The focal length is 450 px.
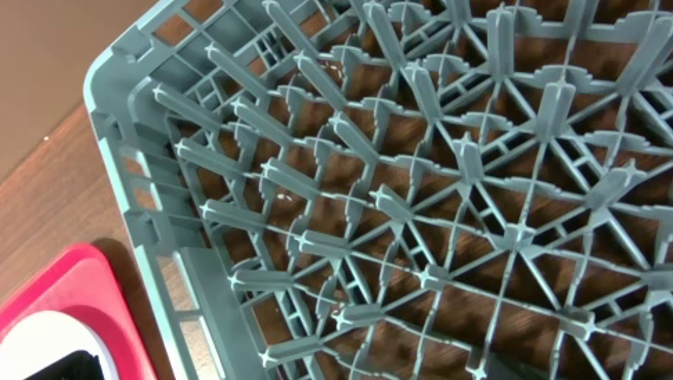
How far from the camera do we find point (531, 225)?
0.304 m

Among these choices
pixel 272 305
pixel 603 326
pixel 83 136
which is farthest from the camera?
pixel 83 136

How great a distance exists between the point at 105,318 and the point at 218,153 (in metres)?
0.210

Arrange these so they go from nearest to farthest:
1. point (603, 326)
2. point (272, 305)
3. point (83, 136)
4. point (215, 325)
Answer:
point (603, 326), point (215, 325), point (272, 305), point (83, 136)

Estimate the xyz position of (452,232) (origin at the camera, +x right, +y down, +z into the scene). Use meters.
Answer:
(0.077, 0.029, 0.314)

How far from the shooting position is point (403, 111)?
34.4cm

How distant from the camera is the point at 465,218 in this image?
318mm

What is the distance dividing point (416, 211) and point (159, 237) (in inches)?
7.36

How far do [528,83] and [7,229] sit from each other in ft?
1.854

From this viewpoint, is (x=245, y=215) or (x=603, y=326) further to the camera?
(x=245, y=215)

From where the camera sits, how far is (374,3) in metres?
0.320

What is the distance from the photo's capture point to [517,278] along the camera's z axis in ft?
0.990

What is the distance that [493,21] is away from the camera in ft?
0.942

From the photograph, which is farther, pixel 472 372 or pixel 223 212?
pixel 223 212

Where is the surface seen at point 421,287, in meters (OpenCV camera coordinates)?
(0.058, 0.068, 0.315)

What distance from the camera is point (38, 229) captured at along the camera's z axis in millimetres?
479

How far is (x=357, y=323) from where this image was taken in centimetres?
31.3

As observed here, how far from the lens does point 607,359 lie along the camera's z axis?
0.914 feet

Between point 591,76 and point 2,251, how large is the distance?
2.011ft

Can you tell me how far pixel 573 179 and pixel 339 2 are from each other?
0.740 ft

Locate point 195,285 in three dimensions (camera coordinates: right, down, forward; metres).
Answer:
(-0.106, 0.071, 0.326)

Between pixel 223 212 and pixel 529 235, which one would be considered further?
pixel 223 212

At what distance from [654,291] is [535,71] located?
0.499 feet
